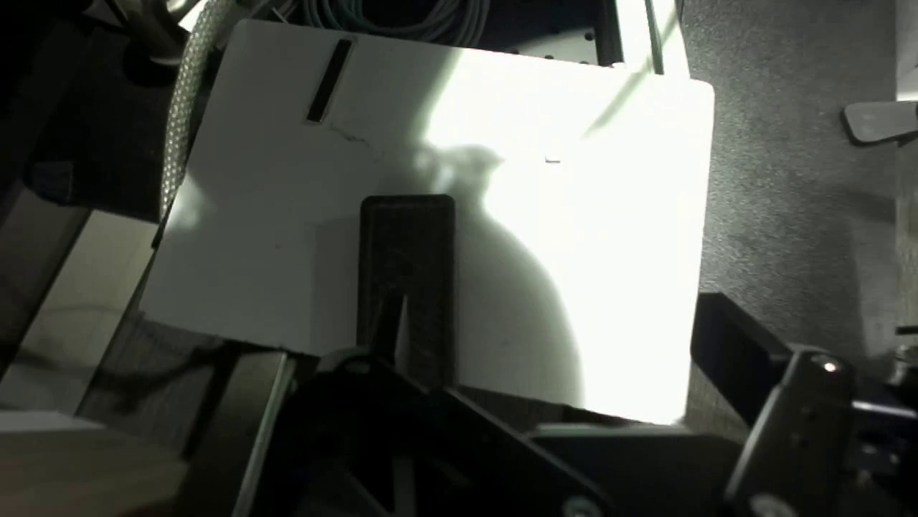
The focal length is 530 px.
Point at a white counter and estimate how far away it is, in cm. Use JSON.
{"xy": [229, 259], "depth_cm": 30.0}
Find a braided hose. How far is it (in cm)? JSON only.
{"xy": [188, 108], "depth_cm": 34.2}
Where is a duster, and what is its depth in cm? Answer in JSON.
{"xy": [407, 266], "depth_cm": 25.2}
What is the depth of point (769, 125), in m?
0.38
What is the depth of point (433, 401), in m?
0.09
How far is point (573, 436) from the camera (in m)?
0.10
